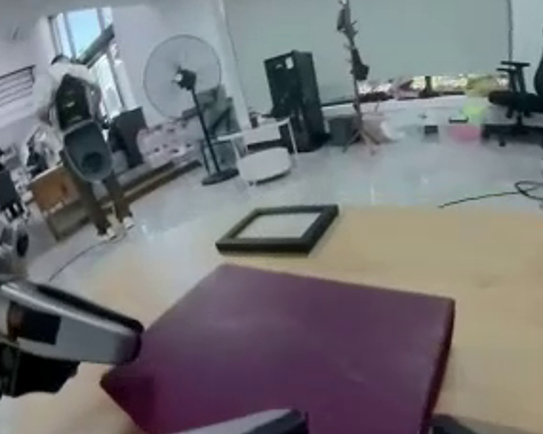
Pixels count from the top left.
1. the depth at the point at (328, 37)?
3.6m
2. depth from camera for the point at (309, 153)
3.5m
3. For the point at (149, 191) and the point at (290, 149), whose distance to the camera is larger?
the point at (149, 191)
